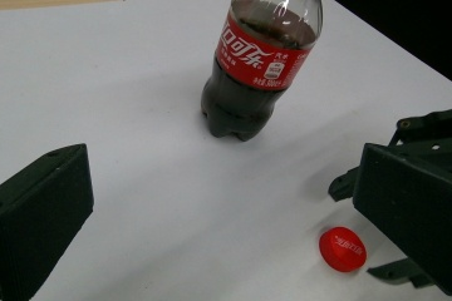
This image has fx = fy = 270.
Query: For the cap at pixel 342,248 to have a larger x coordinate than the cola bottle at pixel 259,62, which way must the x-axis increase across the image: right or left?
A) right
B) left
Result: A
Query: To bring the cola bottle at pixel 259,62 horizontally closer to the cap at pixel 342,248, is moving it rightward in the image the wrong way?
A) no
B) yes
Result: A
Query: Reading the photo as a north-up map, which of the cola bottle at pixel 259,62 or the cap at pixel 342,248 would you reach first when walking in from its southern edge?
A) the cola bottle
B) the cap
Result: B
